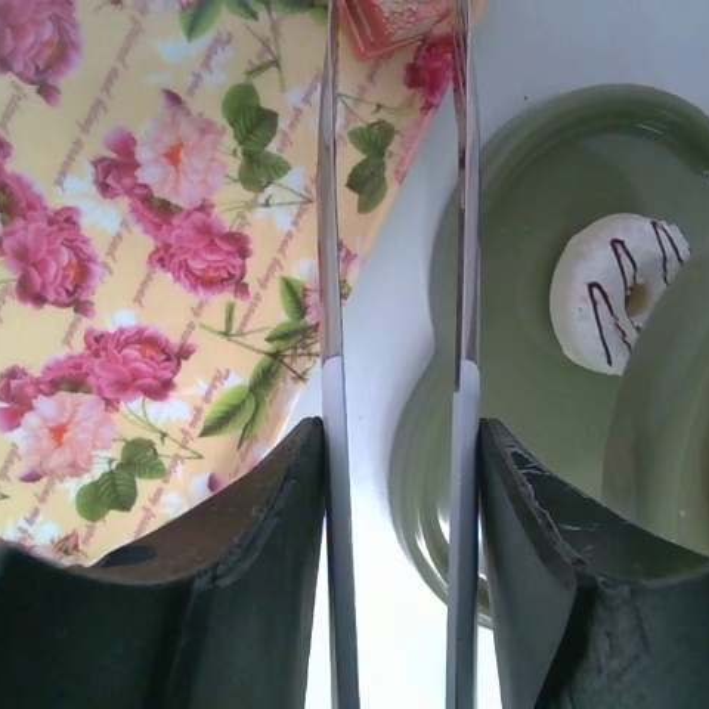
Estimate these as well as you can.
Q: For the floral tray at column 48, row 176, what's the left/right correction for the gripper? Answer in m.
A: Estimate: 0.117 m left.
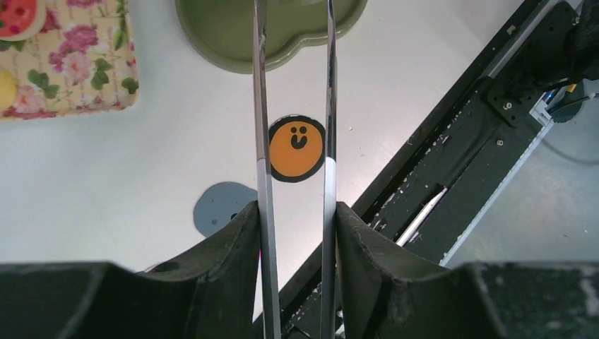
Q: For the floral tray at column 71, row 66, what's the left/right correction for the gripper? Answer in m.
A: Estimate: 0.263 m left.
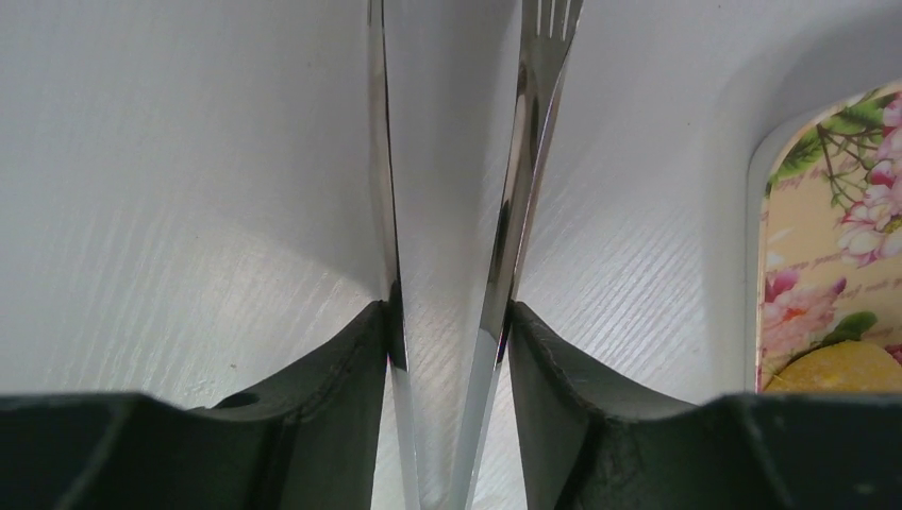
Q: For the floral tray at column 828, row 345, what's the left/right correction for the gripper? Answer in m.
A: Estimate: 0.154 m right.
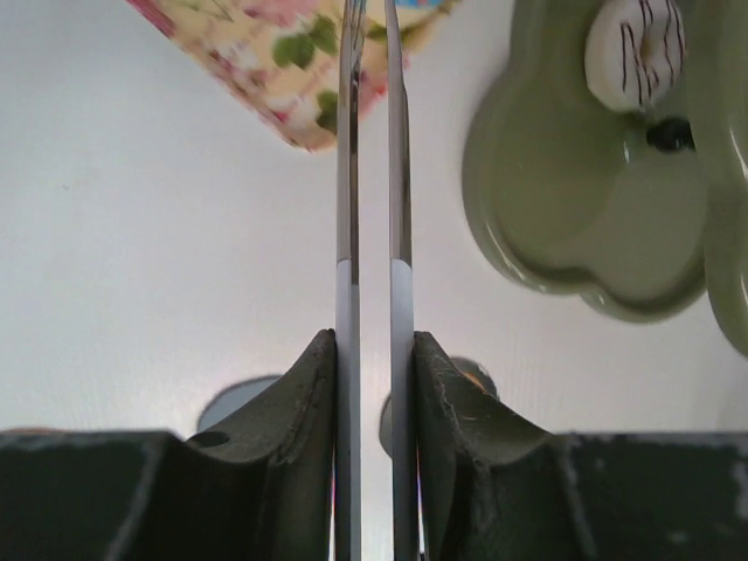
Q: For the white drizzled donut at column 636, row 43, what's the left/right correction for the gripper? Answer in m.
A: Estimate: 0.155 m right.
